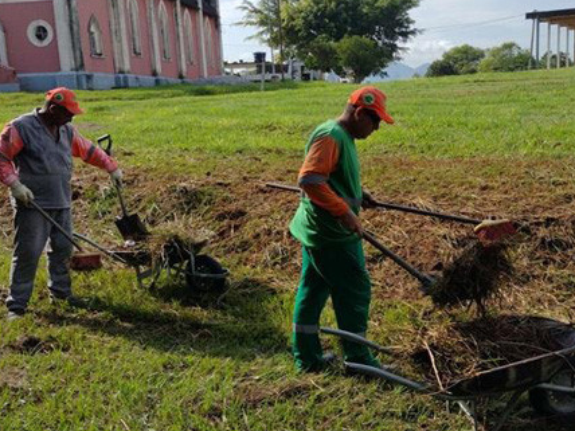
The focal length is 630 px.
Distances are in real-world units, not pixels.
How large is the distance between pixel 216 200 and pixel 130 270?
1.44 m

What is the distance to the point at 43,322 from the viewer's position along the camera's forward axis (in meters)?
5.28

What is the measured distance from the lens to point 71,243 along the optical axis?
5759mm

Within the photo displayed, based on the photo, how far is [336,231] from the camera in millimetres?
3788

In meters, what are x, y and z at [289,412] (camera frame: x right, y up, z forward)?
(0.02, -1.15, 3.69)

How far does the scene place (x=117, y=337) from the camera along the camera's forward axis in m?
4.96

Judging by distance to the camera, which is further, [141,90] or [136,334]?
[141,90]

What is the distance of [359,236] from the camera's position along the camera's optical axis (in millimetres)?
3772

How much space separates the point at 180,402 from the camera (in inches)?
152

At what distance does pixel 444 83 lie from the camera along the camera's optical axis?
71.2ft

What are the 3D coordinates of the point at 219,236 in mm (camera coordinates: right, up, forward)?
(-728, -232, 6922)

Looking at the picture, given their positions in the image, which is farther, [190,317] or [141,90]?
[141,90]

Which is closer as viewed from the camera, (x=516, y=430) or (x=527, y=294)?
(x=516, y=430)

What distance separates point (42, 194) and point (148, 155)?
462 cm

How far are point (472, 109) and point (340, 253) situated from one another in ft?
30.4

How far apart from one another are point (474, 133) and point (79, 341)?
664 centimetres

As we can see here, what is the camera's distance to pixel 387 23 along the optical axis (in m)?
55.2

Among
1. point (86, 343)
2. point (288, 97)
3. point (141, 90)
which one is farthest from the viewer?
point (141, 90)

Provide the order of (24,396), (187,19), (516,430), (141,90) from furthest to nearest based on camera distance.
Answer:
(187,19)
(141,90)
(24,396)
(516,430)

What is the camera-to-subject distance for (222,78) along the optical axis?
49053mm

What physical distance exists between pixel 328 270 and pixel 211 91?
80.9 feet

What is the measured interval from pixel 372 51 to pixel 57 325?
44.7 m

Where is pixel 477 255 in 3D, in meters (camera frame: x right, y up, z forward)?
(1.08, -0.23, 3.48)
